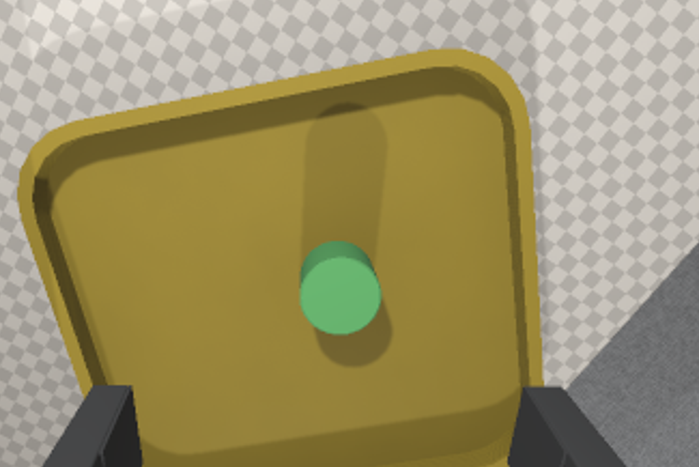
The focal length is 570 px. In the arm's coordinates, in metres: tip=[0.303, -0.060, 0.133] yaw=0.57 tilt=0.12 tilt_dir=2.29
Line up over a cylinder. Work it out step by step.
Cylinder: pixel (338, 289)
Spot straight below the gripper: (313, 230)
Gap right in the image ≈ 0.011 m
Gap up in the image ≈ -0.020 m
Image right, in the arm's axes = (cos(yaw), sin(yaw)) = (cos(0.57), sin(0.57)) = (0.842, 0.540)
Image up, in the arm's axes = (-sin(yaw), cos(yaw)) = (-0.540, 0.842)
Move = gap right × image right + gap up × image up = 0.011 × (0.842, 0.540) + (-0.020) × (-0.540, 0.842) = (0.020, -0.011) m
New position = tip + move = (0.303, -0.060) + (0.020, -0.011) = (0.323, -0.071) m
Length of the move = √(0.020² + (-0.011)²) = 0.023 m
Already lined up (within 0.02 m)? 0.023 ≥ 0.02, so no
